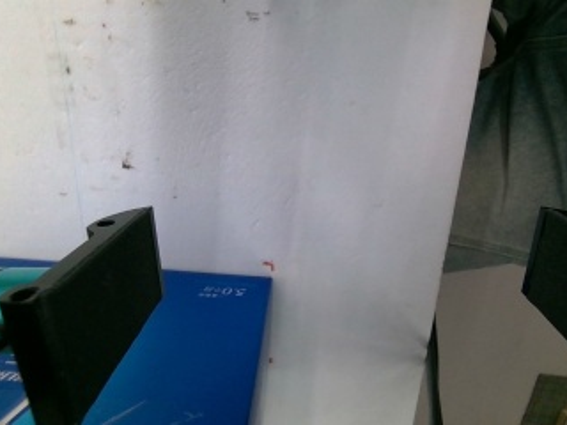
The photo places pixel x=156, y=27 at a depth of 10.7 in.
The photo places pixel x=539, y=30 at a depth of 14.3 in.
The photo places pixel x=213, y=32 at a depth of 10.6 in.
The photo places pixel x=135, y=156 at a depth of 11.8 in.
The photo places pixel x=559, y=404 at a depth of 43.4 in.
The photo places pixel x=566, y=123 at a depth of 13.8 in.
